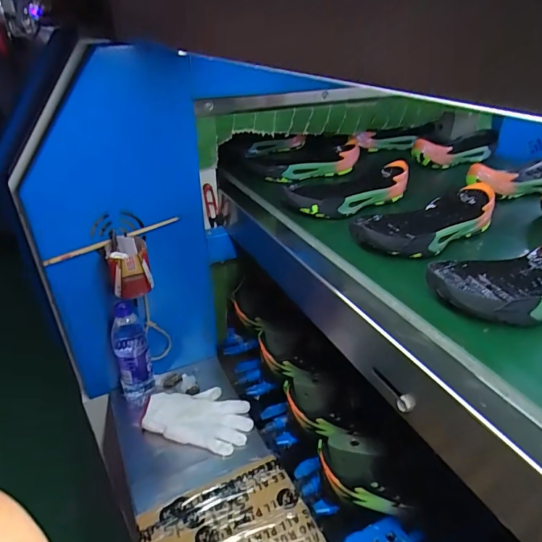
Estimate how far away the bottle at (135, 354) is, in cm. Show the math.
Edge pixels: (118, 301), (142, 407)
True span across the line of sight ~ 20.9 cm
Apparent span = sqrt((142 - 118)**2 + (407 - 301)**2) = 109 px
Focal length ~ 400 px
Distance from the camera = focal length * true span / apparent span = 400 * 20.9 / 109 = 76.7 cm
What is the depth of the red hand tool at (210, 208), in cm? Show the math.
Edge pixels: (206, 183), (214, 227)
True span across the line of sight ~ 8.8 cm
Apparent span = sqrt((214 - 206)**2 + (227 - 183)**2) = 45 px
Distance from the camera = focal length * true span / apparent span = 400 * 8.8 / 45 = 78.2 cm
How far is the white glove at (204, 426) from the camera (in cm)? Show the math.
Edge pixels: (150, 398), (252, 429)
True span across the line of sight ~ 20.5 cm
Apparent span = sqrt((252 - 150)**2 + (429 - 398)**2) = 107 px
Distance from the camera = focal length * true span / apparent span = 400 * 20.5 / 107 = 76.6 cm
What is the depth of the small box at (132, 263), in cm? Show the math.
Edge pixels: (121, 235), (133, 299)
True span across the line of sight ~ 11.3 cm
Apparent span = sqrt((133 - 121)**2 + (299 - 235)**2) = 65 px
Distance from the camera = focal length * true span / apparent span = 400 * 11.3 / 65 = 69.5 cm
